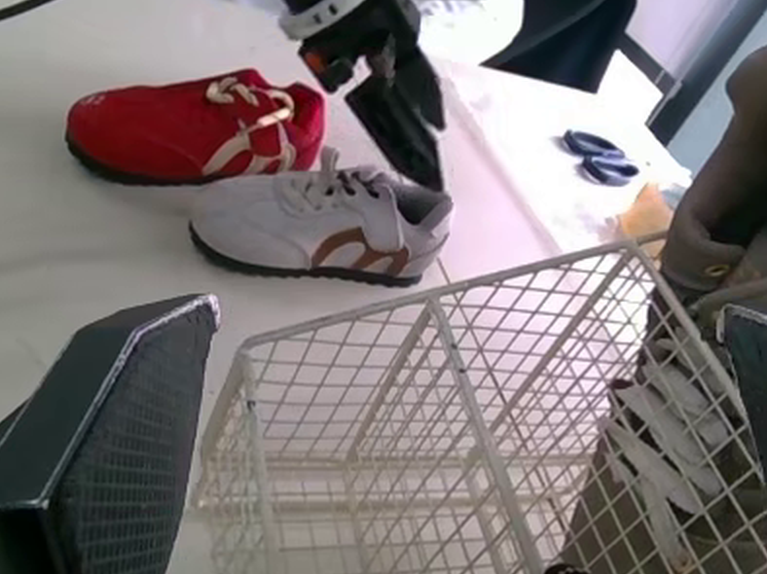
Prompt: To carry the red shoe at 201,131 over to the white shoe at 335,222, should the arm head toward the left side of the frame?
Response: no

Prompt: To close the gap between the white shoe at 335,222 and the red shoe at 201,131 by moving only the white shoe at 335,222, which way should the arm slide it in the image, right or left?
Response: left

